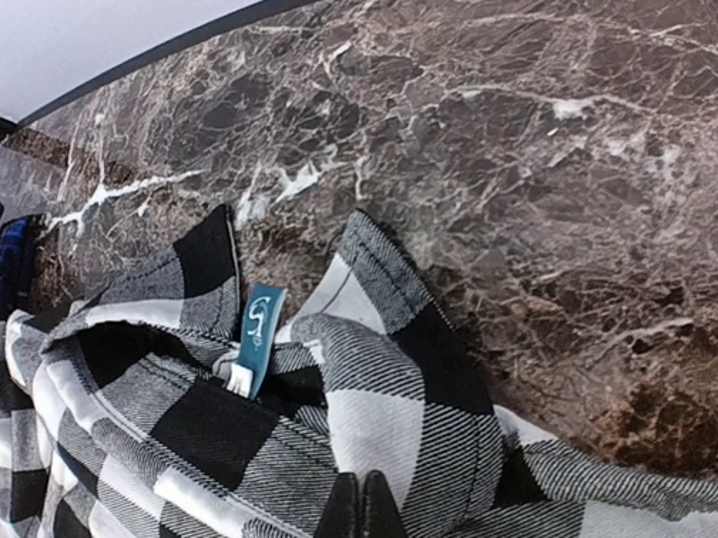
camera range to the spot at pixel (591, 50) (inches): 4.9
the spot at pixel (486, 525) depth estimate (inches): 4.0
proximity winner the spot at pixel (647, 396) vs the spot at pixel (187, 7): spot at pixel (647, 396)
